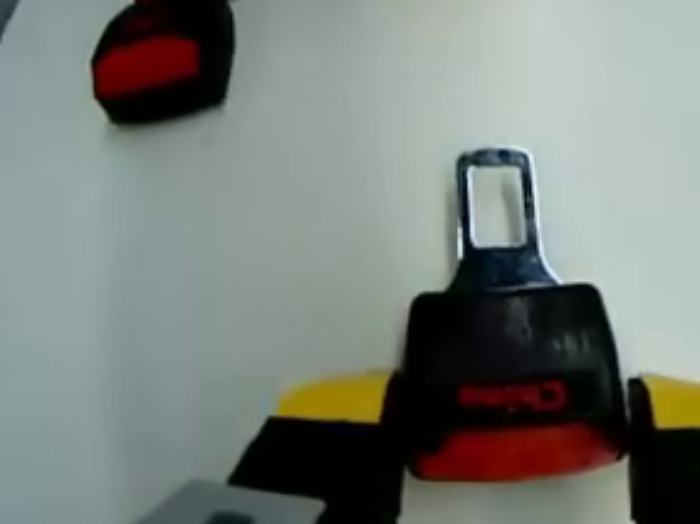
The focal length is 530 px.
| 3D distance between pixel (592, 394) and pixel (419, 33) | 13 centimetres |
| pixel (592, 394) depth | 10 centimetres |
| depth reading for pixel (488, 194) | 15 centimetres |
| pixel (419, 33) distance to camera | 17 centimetres |
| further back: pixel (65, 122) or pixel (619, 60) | pixel (65, 122) |
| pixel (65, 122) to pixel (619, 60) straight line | 22 centimetres |
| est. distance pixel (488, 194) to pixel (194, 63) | 10 centimetres |
